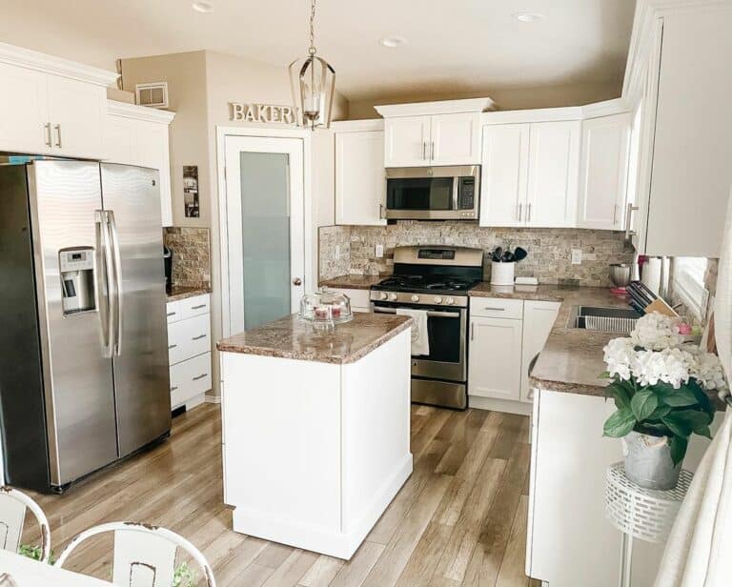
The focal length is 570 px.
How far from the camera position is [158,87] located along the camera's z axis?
13.8 ft

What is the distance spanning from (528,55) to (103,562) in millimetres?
3844

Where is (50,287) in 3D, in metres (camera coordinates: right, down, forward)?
(-1.62, -0.03, 2.89)

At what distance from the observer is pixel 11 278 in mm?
2953

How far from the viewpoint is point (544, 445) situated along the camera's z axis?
84.2 inches

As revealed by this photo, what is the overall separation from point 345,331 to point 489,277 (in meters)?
2.36

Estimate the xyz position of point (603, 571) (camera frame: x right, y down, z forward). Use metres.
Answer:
(0.89, 1.04, 2.11)

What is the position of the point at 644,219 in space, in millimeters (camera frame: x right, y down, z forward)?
(945, -250, 1915)

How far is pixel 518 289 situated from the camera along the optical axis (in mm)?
4387

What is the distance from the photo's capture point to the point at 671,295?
10.5 ft

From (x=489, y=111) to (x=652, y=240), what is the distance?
2905mm

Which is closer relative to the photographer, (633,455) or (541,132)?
(633,455)

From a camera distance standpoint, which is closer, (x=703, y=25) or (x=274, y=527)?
(x=703, y=25)

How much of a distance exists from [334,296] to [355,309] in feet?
5.68

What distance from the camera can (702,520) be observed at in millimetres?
1424

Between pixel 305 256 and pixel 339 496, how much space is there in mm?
2498

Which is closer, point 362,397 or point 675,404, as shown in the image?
point 675,404

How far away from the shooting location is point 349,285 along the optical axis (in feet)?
15.4

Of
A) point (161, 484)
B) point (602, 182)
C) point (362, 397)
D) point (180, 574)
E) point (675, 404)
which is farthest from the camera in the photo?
point (602, 182)

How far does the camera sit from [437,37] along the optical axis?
358 cm

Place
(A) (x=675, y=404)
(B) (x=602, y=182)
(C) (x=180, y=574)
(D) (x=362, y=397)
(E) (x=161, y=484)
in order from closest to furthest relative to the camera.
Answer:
1. (C) (x=180, y=574)
2. (A) (x=675, y=404)
3. (D) (x=362, y=397)
4. (E) (x=161, y=484)
5. (B) (x=602, y=182)

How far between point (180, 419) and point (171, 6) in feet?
9.01

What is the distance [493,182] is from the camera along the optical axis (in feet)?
14.5
